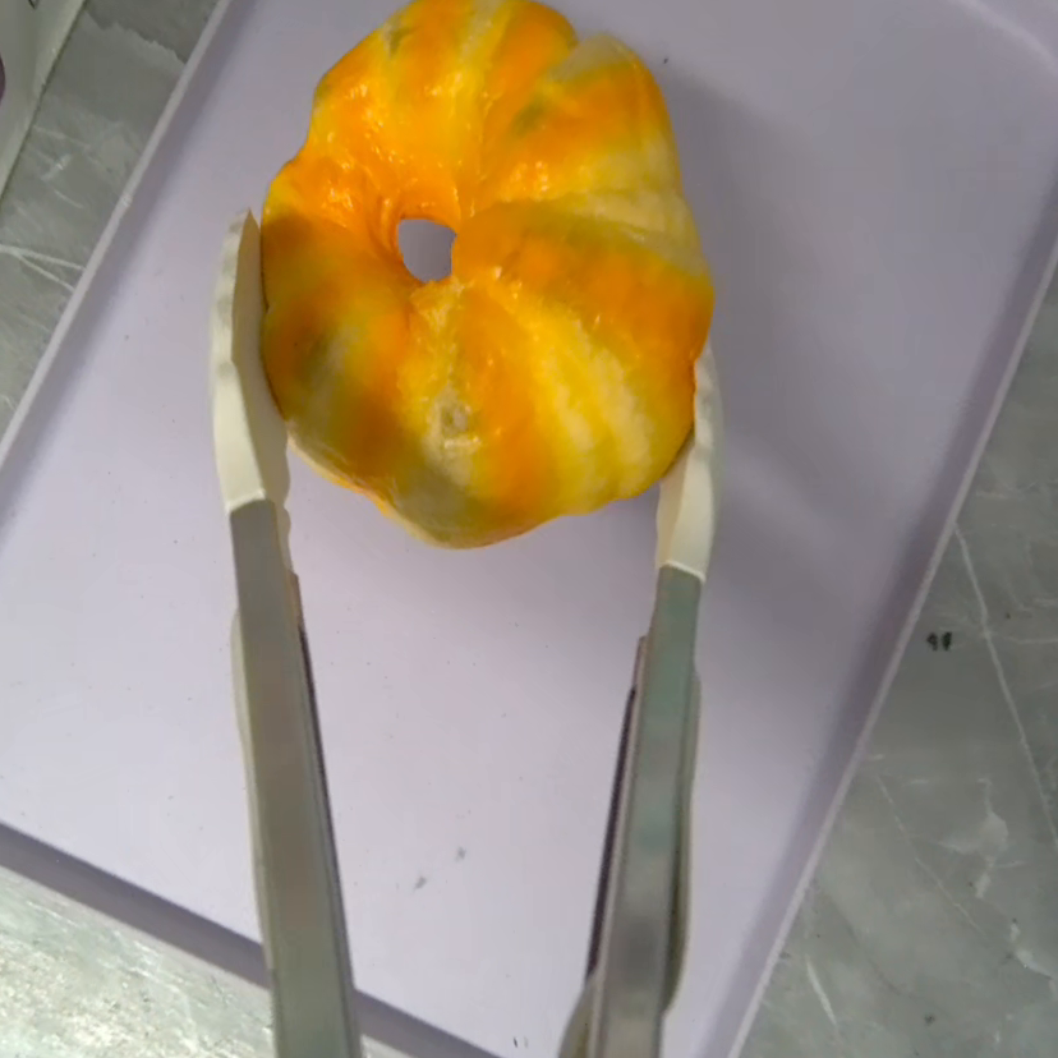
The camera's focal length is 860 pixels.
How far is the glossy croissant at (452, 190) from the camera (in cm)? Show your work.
Physical size ≈ 10.4 cm
Opposite edges: (405, 6), (540, 525)
Size in the image = sqrt((540 - 405)^2 + (525 - 6)^2) = 536 px
Distance = focal length * physical size / size in the image = 860 * 10.4 / 536 = 16.7 cm
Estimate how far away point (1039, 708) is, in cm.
29.4
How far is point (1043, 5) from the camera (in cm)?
29.4
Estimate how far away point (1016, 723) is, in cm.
29.3
